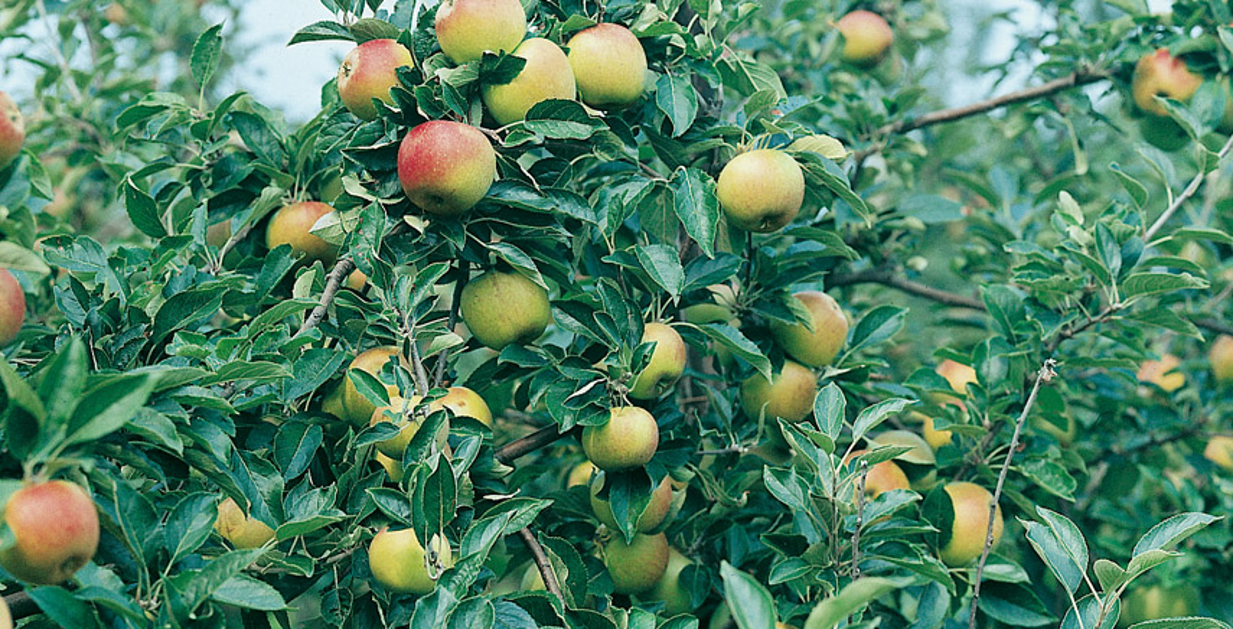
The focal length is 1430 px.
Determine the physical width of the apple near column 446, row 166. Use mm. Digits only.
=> 74
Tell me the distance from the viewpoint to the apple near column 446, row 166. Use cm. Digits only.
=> 107
